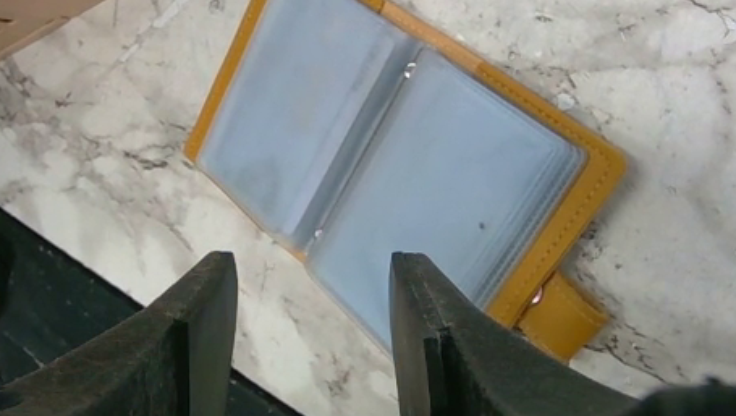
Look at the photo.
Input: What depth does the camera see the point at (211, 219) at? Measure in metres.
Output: 0.31 metres
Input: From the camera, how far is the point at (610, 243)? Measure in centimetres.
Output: 22 centimetres
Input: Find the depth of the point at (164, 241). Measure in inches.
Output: 13 inches
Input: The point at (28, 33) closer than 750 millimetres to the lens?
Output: yes
